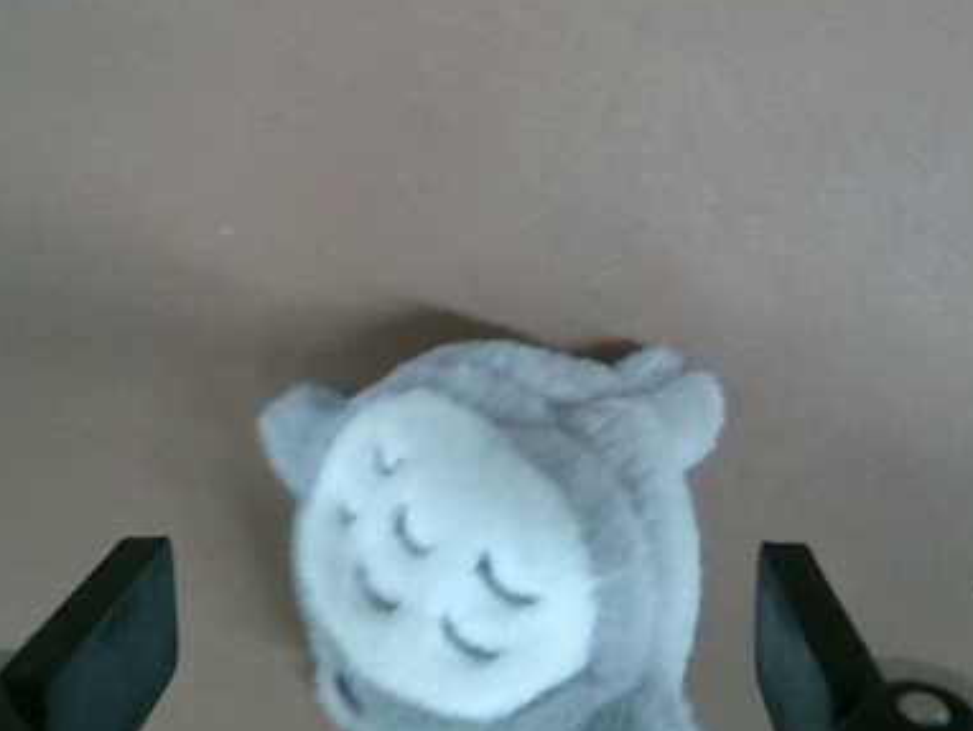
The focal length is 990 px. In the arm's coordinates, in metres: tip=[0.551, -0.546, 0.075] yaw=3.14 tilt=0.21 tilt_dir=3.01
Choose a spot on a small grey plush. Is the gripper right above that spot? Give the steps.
Small grey plush: at (487, 569)
Going straight down, the gripper lands at: (454, 561)
Gap right in the image ≈ 0.006 m
Gap up in the image ≈ -0.002 m
Image right, in the arm's axes = (cos(yaw), sin(yaw)) = (cos(3.14), sin(3.14)) = (-1.000, 0.002)
Image up, in the arm's axes = (-sin(yaw), cos(yaw)) = (-0.002, -1.000)
Move = gap right · image right + gap up · image up = 0.006 · (-1.000, 0.002) + (-0.002) · (-0.002, -1.000) = (-0.006, 0.002) m
New position = tip + move = (0.551, -0.546) + (-0.006, 0.002) = (0.545, -0.544) m
Length of the move = √((-0.006)² + 0.002²) = 0.006 m
Lined up (within 0.02 m)? 0.006 < 0.02, so yes
